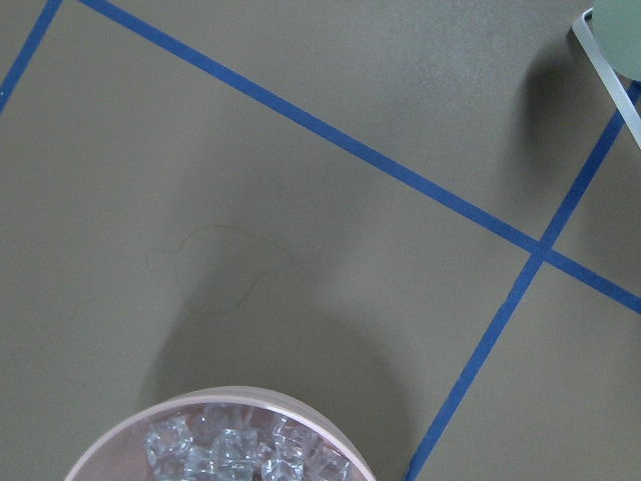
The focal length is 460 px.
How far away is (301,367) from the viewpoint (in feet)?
1.115

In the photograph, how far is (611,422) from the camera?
1.088 feet

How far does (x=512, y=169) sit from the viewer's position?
330mm

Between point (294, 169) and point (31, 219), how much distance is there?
0.657ft

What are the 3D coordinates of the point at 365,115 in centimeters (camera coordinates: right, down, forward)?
(3.1, -8.9, 33.3)

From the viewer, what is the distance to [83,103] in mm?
341

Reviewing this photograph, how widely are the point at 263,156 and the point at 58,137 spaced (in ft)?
0.504

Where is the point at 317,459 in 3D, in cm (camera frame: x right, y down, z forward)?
(-0.3, 14.6, 30.7)

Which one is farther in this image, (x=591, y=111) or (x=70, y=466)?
(x=70, y=466)

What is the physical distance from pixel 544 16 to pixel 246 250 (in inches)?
10.60

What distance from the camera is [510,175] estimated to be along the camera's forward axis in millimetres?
330

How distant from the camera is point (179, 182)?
34.0 centimetres

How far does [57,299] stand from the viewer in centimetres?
34.5

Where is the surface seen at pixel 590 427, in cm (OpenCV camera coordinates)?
(19.4, 13.6, 33.2)

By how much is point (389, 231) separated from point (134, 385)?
0.220 m

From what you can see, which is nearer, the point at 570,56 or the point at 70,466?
the point at 570,56

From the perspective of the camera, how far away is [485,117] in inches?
12.98

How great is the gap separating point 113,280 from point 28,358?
0.089 m

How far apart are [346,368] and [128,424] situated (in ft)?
0.497

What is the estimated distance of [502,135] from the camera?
32.9cm
